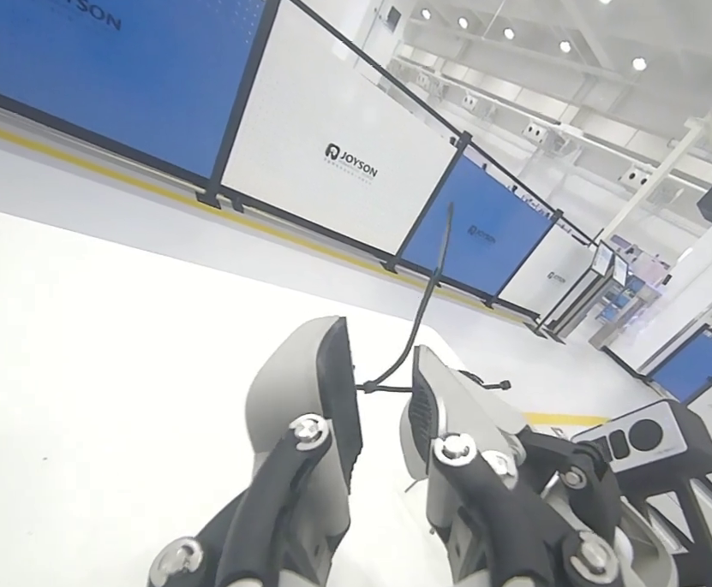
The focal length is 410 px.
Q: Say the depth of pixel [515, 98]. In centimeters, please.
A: That's 656.6 centimeters.
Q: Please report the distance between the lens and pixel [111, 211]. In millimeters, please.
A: I'd say 1742 millimeters.
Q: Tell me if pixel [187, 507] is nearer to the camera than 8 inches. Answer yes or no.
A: No.
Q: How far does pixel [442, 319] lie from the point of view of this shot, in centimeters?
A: Around 263.9 centimeters.
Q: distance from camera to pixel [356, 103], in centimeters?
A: 229.7 centimeters, roughly.
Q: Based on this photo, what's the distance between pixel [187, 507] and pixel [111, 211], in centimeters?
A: Around 178.5 centimeters.
